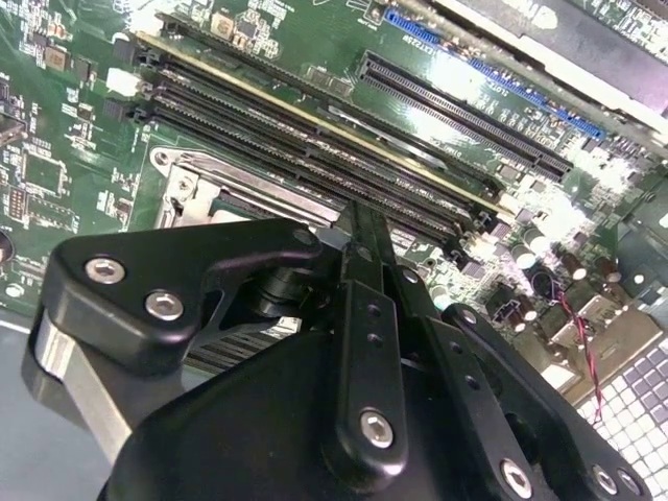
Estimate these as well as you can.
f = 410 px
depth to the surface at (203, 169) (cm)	17.1
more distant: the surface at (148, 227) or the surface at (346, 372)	surface at (148, 227)
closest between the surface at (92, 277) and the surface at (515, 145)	surface at (92, 277)
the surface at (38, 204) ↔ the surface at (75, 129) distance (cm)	4.4
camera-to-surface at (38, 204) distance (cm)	18.5
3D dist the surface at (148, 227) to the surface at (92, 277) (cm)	13.1
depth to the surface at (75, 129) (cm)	16.7
